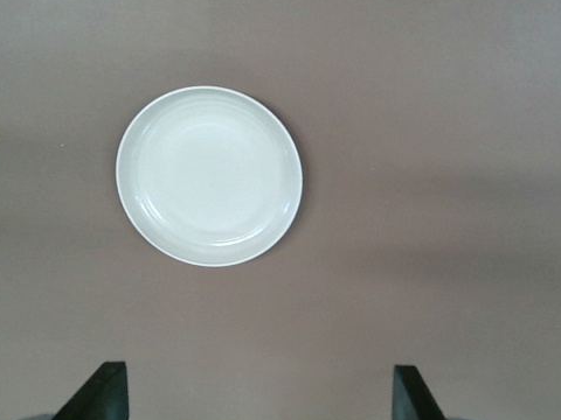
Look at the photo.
| the beige plate @ [210, 176] camera depth | 50.8 cm |
| the spot at pixel [267, 33] z-depth | 46.4 cm |
| the spot at pixel [99, 161] depth from viewpoint | 51.3 cm |
| the spot at pixel [167, 20] vs the spot at pixel [546, 399] closest | The spot at pixel [167, 20] |
| the spot at pixel [513, 86] camera range | 46.6 cm |
| measured distance the spot at pixel [69, 130] to the beige plate @ [210, 176] | 16.4 cm |
| the spot at pixel [69, 130] depth | 50.4 cm |
| the spot at pixel [112, 308] camera distance | 57.0 cm |
